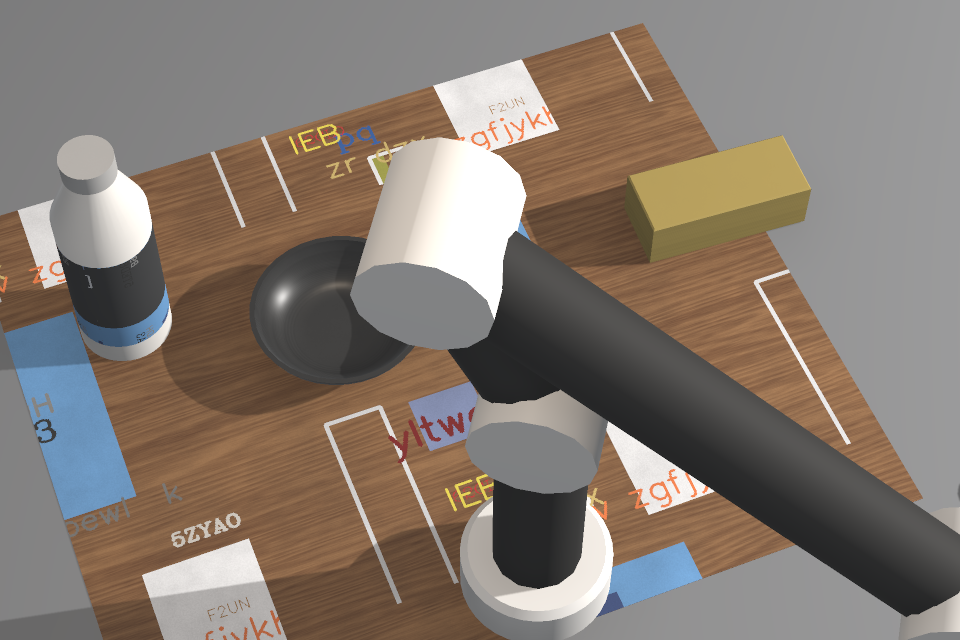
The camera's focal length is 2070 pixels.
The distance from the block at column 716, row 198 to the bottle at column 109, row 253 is 36 centimetres.
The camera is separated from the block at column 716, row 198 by 123 centimetres.
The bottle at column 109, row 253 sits 111 centimetres from the camera.
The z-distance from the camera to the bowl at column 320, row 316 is 121 centimetres.
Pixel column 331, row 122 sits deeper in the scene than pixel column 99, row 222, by 20 centimetres.
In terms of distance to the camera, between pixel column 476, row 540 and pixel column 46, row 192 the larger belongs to pixel column 46, row 192.
